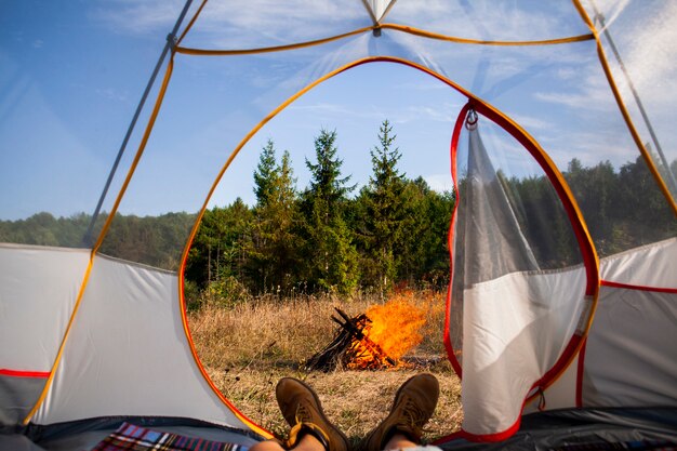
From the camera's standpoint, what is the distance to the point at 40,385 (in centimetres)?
281

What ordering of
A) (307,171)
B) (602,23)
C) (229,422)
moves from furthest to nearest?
(307,171), (229,422), (602,23)

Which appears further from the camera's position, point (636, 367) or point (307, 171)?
point (307, 171)

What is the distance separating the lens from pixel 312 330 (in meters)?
6.95

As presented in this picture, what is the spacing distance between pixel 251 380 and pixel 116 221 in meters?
2.40

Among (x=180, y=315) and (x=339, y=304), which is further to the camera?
(x=339, y=304)

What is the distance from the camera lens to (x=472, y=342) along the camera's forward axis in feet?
8.02

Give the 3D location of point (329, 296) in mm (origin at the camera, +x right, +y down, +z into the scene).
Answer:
(-145, 1128, 9602)

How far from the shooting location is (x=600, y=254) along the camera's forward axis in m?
2.71

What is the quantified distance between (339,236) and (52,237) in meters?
10.6

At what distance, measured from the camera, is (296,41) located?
3.12 meters

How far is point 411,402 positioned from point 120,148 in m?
1.85

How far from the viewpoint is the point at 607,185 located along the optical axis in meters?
2.63

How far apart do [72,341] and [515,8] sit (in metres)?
2.56

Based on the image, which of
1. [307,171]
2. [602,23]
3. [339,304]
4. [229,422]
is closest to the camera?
[602,23]

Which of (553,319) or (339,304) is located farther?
(339,304)

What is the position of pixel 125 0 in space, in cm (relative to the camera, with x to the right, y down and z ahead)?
(-99, -105, 284)

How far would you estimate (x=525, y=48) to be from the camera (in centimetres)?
270

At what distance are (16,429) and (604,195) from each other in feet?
9.16

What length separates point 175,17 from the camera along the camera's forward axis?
9.66 feet

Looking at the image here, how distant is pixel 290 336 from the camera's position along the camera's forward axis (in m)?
6.79

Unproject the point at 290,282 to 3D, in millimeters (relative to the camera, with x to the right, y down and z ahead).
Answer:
(-1114, 1327, 14062)

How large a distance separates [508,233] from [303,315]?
15.6ft
